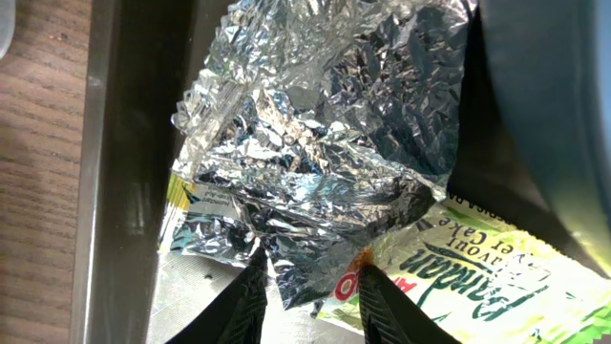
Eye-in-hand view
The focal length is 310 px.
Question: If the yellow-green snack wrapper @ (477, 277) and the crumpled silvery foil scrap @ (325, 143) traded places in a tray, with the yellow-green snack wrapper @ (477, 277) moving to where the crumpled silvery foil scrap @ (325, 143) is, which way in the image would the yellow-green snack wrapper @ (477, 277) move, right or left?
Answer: left

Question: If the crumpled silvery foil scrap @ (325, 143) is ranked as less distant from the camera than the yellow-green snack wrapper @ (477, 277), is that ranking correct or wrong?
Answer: correct

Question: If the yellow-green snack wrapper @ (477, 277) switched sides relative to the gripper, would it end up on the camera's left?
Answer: yes

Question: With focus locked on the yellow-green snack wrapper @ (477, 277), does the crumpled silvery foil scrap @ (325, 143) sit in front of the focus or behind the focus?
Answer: in front of the focus

